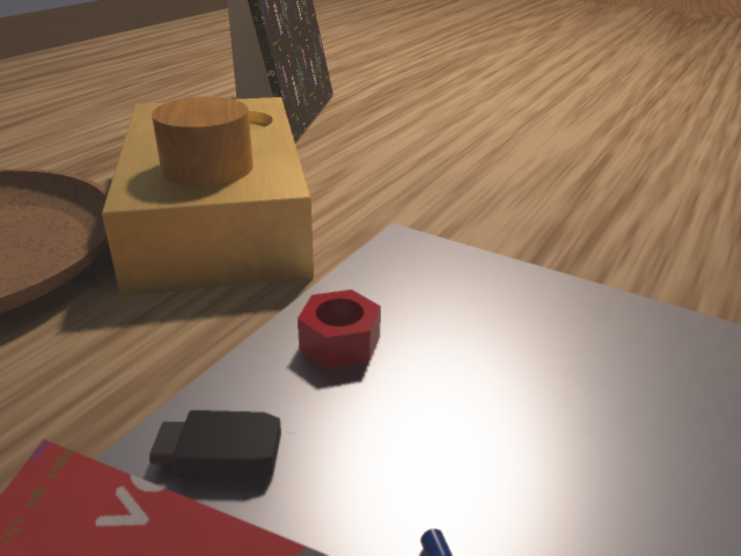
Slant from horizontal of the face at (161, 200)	0°
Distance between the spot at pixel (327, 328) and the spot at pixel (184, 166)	0.115 meters
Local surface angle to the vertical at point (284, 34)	12°
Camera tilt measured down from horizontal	33°
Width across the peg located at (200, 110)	0.047 meters
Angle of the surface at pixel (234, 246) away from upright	0°
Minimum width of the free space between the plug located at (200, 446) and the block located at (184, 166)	0.101 meters
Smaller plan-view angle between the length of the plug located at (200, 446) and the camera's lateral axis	1°
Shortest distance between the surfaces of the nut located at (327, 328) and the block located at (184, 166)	0.044 meters
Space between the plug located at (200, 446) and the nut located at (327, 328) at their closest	0.040 meters
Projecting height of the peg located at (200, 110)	0.031 meters
